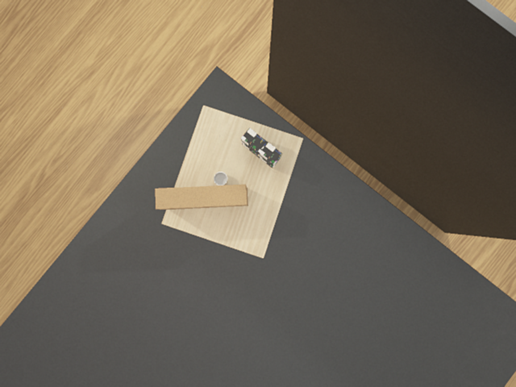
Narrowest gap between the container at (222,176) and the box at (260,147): 9.1 cm
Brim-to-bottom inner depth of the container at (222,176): 1.8 cm
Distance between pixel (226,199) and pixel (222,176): 13.0 cm
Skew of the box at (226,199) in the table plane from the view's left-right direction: 3°
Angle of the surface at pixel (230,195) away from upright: 90°
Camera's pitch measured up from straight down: 3°
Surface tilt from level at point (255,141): 0°
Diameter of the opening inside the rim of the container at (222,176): 3.4 cm
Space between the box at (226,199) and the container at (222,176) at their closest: 0.7 cm
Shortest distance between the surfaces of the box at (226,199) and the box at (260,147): 8.4 cm
